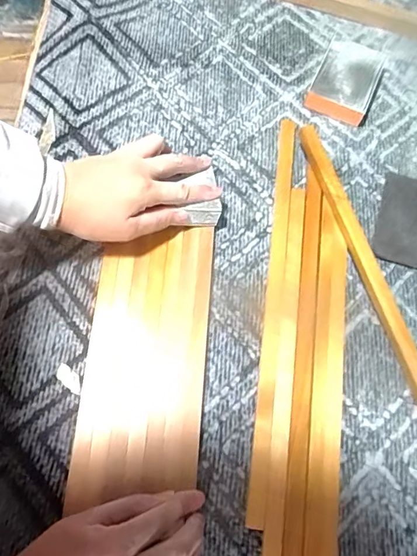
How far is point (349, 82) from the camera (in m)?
0.50
